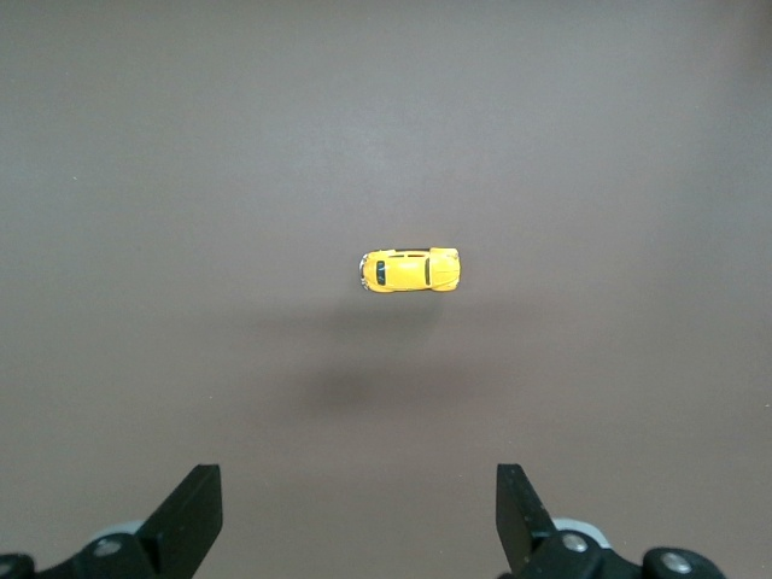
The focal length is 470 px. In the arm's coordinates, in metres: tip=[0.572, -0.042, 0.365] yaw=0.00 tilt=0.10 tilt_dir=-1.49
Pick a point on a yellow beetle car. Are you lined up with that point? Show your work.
Yellow beetle car: at (387, 270)
Spot straight below the gripper: (377, 291)
Gap right in the picture ~ 0.012 m
Gap up in the picture ~ 0.024 m
Picture right, in the arm's axes = (cos(yaw), sin(yaw)) = (cos(0.00), sin(0.00)) = (1.000, 0.000)
Picture up, in the arm's axes = (-sin(yaw), cos(yaw)) = (0.000, 1.000)
Move = gap right * picture right + gap up * picture up = 0.012 * (1.000, 0.000) + 0.024 * (0.000, 1.000) = (0.012, 0.024) m
New position = tip + move = (0.572, -0.042) + (0.012, 0.024) = (0.584, -0.018) m
Length of the move = sqrt(0.012**2 + 0.024**2) = 0.027 m
Lined up (within 0.02 m)? 0.027 >= 0.02, so no
